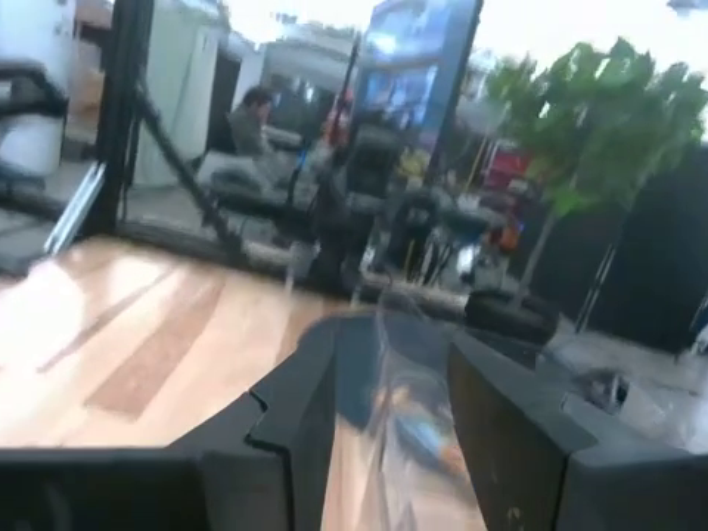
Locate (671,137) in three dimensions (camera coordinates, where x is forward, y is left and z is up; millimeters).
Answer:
(501, -331, 133)

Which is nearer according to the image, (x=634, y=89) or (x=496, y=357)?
(x=496, y=357)

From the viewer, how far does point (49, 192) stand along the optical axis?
754mm

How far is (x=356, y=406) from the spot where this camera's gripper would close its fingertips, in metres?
0.382

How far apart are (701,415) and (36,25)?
524.3 cm

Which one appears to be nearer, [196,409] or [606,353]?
[196,409]

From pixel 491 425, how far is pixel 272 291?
658 mm

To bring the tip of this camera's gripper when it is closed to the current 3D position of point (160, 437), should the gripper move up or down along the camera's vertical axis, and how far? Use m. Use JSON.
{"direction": "down", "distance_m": 0.111}

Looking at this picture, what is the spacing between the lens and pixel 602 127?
507 mm

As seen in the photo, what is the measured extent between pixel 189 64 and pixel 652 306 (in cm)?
418.3

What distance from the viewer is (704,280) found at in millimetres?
3979

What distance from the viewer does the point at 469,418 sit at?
90mm

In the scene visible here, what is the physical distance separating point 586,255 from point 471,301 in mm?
3888

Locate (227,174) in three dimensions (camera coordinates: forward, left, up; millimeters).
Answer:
(1151, 303, 218)

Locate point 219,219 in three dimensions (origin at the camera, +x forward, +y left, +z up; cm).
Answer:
(74.3, 21.0, 7.2)

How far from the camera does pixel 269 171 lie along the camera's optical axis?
4.244 ft

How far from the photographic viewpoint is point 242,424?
64 millimetres

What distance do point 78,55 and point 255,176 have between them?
329.0 centimetres

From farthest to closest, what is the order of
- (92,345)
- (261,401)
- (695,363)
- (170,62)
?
(695,363) → (170,62) → (92,345) → (261,401)

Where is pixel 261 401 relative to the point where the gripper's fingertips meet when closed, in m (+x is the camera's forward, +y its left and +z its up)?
(-0.038, 0.023, -0.001)

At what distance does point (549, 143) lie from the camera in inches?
21.87

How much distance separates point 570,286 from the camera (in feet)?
13.650

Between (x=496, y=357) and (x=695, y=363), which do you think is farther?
(x=695, y=363)

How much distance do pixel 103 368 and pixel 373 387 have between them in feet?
0.871

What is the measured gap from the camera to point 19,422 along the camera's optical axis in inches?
13.10

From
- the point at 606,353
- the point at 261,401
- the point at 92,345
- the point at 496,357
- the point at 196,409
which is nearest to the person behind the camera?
the point at 261,401

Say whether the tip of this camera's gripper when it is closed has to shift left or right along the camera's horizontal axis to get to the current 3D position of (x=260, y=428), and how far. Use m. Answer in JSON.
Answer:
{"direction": "left", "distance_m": 0.022}
